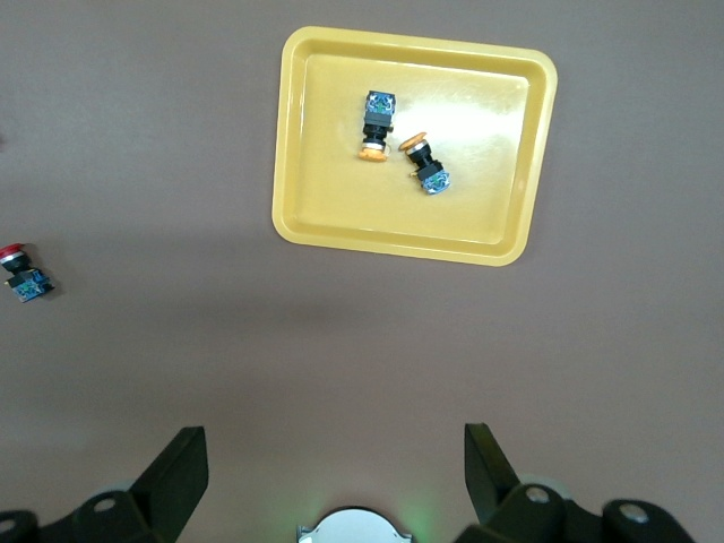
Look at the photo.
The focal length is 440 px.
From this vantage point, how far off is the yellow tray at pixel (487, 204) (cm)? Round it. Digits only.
58

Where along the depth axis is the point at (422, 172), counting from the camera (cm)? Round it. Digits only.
55

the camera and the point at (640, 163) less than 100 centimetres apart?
Yes

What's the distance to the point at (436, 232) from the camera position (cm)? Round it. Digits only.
59

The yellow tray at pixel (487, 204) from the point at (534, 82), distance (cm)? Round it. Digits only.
16

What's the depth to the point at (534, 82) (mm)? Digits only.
534

